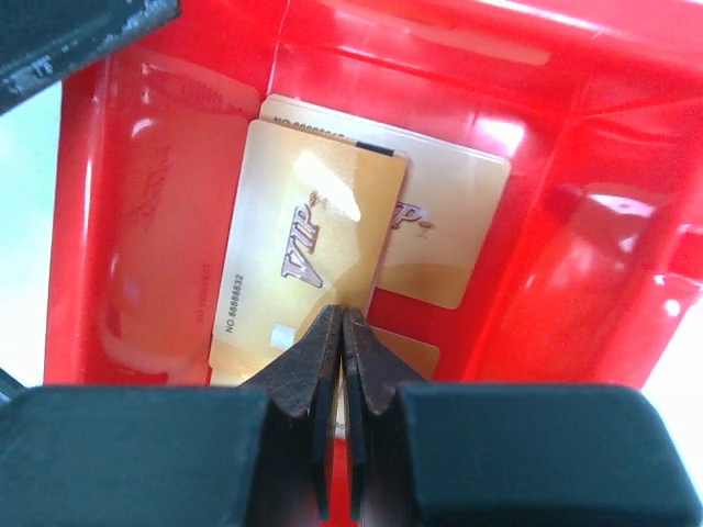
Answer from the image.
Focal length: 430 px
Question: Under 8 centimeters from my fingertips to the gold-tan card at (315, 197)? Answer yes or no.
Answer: Yes

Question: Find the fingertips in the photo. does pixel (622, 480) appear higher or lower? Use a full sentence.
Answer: Pixel (622, 480) is lower in the photo.

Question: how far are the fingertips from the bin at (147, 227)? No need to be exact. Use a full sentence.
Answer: The distance from the fingertips to the bin is 7 centimeters.

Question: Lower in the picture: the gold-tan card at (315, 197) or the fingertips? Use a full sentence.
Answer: The fingertips are lower in the picture.

